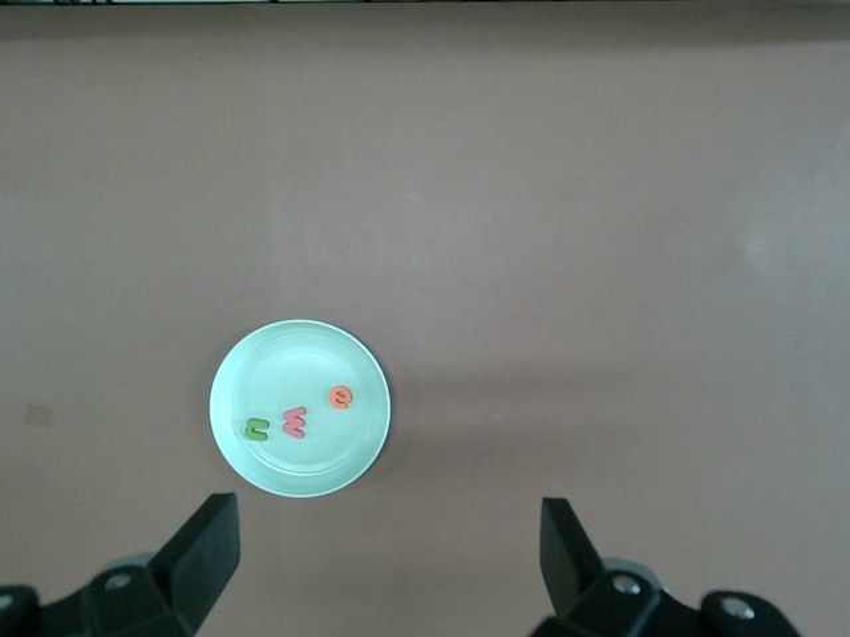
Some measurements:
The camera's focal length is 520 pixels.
Prompt: How far is the mint-green plate near (296, 434) from me, looking through this camera in cm?
Response: About 58cm.

Prompt: How far left/right must the TCP travel to sit in line with the mint-green plate near (296, 434) in cm?
Response: I'd say 13cm to the left.

